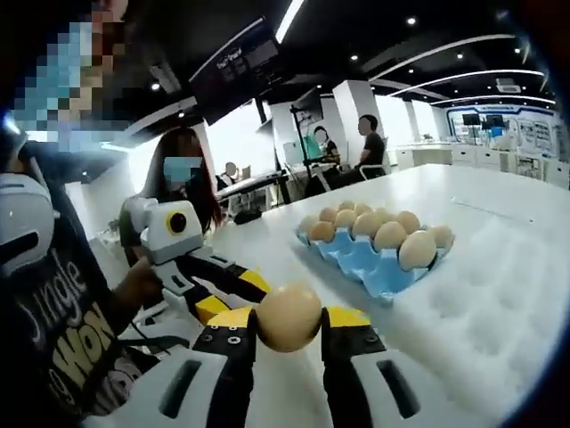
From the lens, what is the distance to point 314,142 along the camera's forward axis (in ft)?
5.896

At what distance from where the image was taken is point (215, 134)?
13.820ft

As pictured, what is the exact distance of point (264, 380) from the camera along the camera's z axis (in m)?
0.120

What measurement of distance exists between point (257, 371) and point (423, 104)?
27.364 feet

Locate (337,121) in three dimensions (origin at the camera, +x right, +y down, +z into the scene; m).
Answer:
(1.361, -2.771, 4.604)

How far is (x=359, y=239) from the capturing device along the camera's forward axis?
236 mm

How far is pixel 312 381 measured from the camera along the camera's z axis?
0.112 m

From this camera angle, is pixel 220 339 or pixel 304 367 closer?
pixel 220 339

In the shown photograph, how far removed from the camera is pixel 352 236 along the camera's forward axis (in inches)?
10.41

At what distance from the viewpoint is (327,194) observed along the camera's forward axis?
2.315 ft

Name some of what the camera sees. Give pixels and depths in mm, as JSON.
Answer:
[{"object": "egg", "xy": [289, 316], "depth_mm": 108}, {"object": "white table", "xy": [258, 245], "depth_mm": 413}]

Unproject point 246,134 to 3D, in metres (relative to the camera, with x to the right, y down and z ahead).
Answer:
(-1.082, -2.231, 4.386)

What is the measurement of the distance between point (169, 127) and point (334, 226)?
5201 millimetres

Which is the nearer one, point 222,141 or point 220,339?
point 220,339

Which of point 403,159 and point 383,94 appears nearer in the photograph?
point 403,159

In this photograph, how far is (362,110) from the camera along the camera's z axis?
3649mm

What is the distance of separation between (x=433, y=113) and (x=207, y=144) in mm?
8126

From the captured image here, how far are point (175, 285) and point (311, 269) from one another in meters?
0.191
